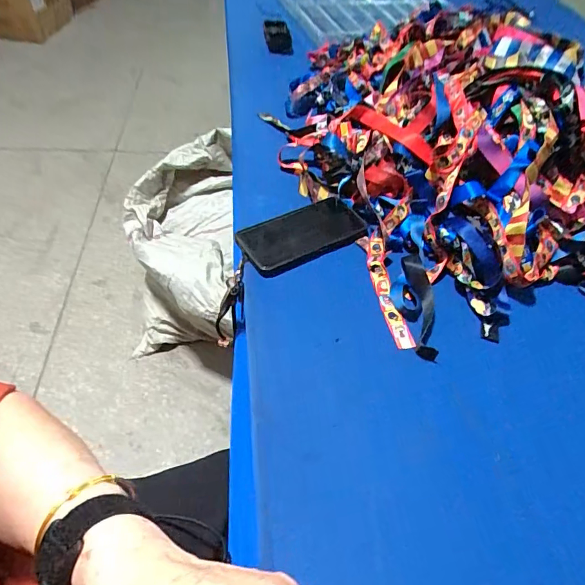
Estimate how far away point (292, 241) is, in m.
0.544
